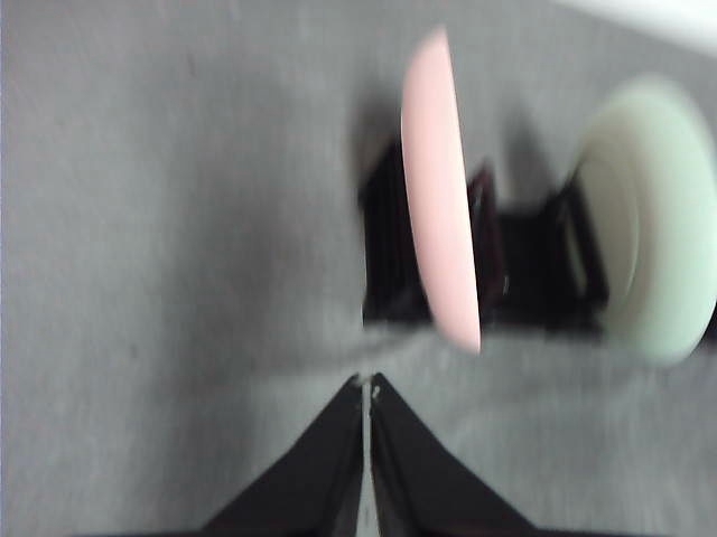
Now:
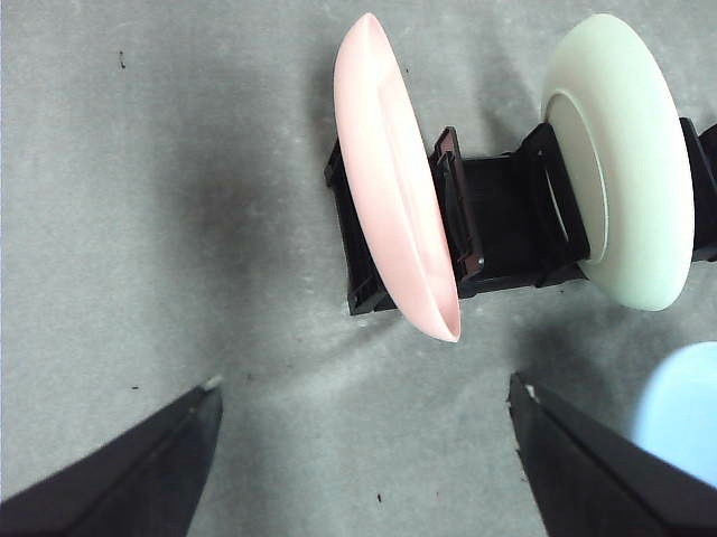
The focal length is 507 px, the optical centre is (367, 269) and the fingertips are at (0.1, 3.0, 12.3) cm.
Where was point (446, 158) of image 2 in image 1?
[480, 193]
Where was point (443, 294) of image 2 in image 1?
[473, 302]
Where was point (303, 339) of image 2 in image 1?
[312, 337]
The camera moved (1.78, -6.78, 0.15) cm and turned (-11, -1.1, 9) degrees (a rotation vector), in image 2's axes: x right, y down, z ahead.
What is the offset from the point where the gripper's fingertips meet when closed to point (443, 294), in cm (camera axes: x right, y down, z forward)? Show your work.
In image 1: (473, 302)
Lens distortion: small
Corrected for the turn = (473, 302) rotated by (11, 1.1, -9) degrees = (480, 187)
Shift in y = 187 − 294 = -107 px
Pixels from centre = 187 − 269 = -82 px
Depth = (focal length × move down − pixels from centre × move ahead) / shift = (507 × (-6.78) − (-82) × 0.15) / (-107) = (-3437.46 − (-12.3)) / (-107) = -3425.16 / (-107) = 32.0 cm
Right of the camera = (x − centre x) × depth / focal length = (443 − 367) × 32.0 / 507 = 4.8 cm
Down from the camera = (y − centre y) × depth / focal length = (294 − 269) × 32.0 / 507 = 1.6 cm
Offset = (right, down, depth) − fingertips = (4.8, 1.6, 32.0) − (0.1, 3.0, 12.3) = (4.7, -1.4, 19.7) cm
Between the fingers? no
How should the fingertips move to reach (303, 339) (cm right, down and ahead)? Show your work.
In image 1: (312, 337)
Lens distortion: small
Corrected for the turn = (312, 337) rotated by (11, 1.1, -9) degrees = (326, 247)
Shift in y = 247 − 339 = -92 px
Pixels from centre = 247 − 269 = -22 px
Depth = (focal length × move down − pixels from centre × move ahead) / shift = (507 × (-6.78) − (-22) × 0.15) / (-92) = (-3437.46 − (-3.3)) / (-92) = -3434.16 / (-92) = 37.3 cm
Right of the camera = (x − centre x) × depth / focal length = (303 − 367) × 37.3 / 507 = -4.7 cm
Down from the camera = (y − centre y) × depth / focal length = (339 − 269) × 37.3 / 507 = 5.1 cm
Offset = (right, down, depth) − fingertips = (-4.7, 5.1, 37.3) − (0.1, 3.0, 12.3) = (-4.8, 2.1, 25.0) cm
Between the fingers? no
